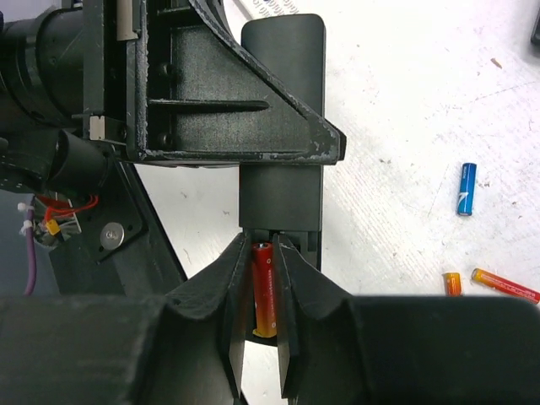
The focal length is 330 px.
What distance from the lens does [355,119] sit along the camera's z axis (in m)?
0.32

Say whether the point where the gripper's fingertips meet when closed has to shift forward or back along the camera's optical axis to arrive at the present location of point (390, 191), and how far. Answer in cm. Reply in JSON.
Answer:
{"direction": "forward", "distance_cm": 14.2}

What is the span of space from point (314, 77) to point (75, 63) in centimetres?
10.8

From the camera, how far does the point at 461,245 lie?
10.43 inches

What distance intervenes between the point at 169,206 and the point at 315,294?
11.56 inches

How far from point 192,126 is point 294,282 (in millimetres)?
88

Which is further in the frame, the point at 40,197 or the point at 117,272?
the point at 40,197

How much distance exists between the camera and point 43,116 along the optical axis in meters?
0.17

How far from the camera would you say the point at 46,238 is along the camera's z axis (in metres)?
0.38

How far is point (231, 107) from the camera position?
0.14 metres

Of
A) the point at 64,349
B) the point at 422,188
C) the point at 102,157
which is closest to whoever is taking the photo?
the point at 64,349

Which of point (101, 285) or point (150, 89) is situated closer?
point (150, 89)

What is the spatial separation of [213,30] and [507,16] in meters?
0.31

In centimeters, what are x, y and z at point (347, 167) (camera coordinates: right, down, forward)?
(7.3, -3.1, 30.7)

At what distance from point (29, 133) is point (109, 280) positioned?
0.532 ft

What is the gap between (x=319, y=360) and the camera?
5.1 centimetres

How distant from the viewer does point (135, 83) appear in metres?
0.14

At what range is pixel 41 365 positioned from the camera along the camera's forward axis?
2.9 cm

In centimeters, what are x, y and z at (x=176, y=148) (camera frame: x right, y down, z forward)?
(-4.1, -2.4, 14.7)

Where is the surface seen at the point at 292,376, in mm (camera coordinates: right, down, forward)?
(5, 38, 72)

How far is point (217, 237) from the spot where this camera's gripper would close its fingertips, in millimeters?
184

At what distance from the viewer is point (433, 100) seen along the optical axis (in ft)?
0.98

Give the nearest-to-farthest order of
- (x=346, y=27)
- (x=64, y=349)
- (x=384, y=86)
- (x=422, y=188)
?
1. (x=64, y=349)
2. (x=422, y=188)
3. (x=384, y=86)
4. (x=346, y=27)

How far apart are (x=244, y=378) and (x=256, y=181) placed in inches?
8.44

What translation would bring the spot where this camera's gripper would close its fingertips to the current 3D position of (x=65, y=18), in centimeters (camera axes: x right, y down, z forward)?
(-9.3, -10.5, 0.5)

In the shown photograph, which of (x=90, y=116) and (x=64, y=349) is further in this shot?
(x=90, y=116)

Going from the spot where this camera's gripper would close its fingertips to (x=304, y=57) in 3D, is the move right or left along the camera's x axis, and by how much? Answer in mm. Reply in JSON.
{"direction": "right", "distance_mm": 18}
